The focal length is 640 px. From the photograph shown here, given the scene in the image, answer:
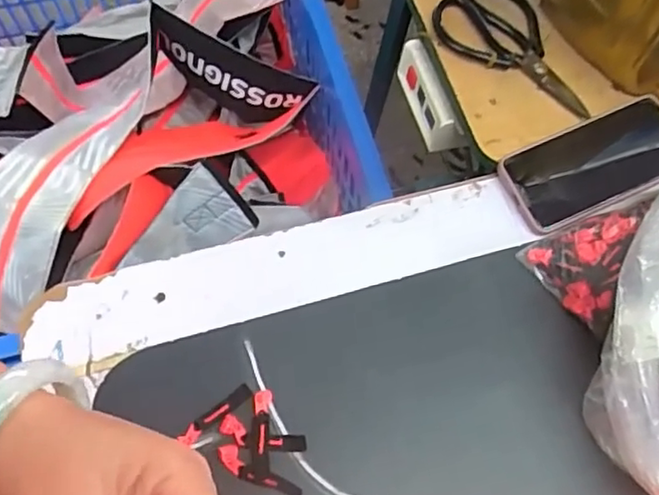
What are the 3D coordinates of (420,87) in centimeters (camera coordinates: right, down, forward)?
(9.2, -16.3, 64.6)

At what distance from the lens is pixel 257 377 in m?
0.48

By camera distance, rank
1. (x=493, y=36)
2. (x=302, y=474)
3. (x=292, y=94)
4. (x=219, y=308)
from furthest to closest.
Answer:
(x=292, y=94)
(x=493, y=36)
(x=219, y=308)
(x=302, y=474)

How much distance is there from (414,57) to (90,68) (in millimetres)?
634

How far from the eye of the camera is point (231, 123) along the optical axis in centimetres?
97.0

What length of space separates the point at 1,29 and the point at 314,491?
1.10 m

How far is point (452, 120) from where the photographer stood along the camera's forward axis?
59.9 centimetres

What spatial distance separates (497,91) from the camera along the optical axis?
0.60m

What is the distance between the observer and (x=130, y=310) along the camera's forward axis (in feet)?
1.66

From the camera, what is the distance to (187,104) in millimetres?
1032

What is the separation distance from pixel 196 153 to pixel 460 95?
37.1 centimetres

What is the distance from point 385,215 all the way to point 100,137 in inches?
17.45

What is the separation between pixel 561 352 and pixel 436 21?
339mm

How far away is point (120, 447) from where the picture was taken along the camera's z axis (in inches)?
8.84

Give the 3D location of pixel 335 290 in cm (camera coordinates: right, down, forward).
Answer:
(0.5, 3.5, 51.9)

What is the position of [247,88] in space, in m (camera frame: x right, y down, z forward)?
(-0.117, -0.228, 0.913)

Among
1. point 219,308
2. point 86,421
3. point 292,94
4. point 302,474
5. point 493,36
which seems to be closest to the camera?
point 86,421

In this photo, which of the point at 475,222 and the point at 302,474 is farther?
the point at 475,222

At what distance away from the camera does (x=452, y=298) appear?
522 millimetres

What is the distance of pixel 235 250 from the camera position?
528 mm

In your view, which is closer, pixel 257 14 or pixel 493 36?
pixel 493 36

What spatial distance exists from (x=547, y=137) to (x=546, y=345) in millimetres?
186

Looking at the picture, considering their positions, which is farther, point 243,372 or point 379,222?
point 379,222
